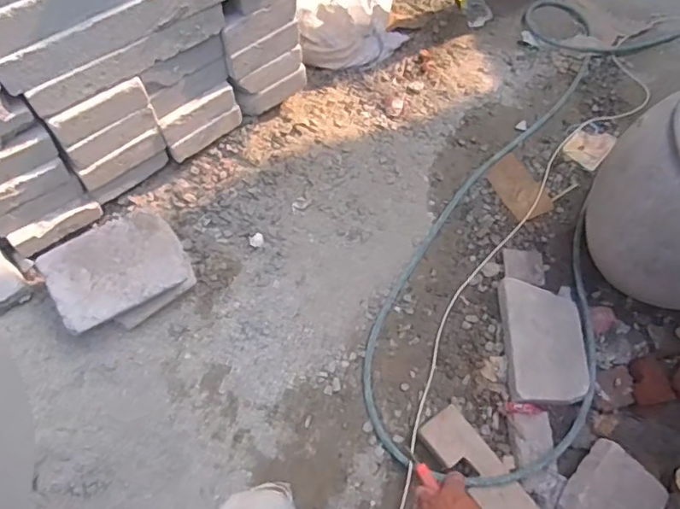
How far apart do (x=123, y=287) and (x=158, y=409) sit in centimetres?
32.0

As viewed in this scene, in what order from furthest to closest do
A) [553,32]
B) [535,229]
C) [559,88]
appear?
[553,32], [559,88], [535,229]

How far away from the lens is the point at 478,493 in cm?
131.3

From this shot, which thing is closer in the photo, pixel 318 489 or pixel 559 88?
pixel 318 489

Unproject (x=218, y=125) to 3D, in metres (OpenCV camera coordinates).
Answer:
(-0.316, -0.336, 1.386)

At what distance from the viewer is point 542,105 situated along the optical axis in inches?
80.75

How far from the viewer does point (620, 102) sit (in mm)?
2106

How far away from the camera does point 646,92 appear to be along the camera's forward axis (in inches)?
83.78

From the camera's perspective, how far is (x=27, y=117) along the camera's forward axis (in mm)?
1031

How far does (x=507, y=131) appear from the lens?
6.385 feet

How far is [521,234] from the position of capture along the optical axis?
171.5 centimetres

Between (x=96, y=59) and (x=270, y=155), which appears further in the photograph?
(x=270, y=155)

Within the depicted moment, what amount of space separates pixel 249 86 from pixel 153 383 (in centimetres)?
78.1

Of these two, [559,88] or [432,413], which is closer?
[432,413]

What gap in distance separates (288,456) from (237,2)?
1078 millimetres

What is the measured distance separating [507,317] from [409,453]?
1.549ft

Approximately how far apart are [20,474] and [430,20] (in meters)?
2.117

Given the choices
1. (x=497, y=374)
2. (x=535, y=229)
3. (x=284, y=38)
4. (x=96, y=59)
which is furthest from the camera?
(x=535, y=229)

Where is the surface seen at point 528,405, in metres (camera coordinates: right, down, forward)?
(0.509, 0.407, 1.441)

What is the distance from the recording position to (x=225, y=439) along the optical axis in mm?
1336

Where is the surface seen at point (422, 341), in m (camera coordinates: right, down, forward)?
(0.234, 0.246, 1.513)

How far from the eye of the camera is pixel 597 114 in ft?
6.722

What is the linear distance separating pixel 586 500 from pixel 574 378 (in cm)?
29.3
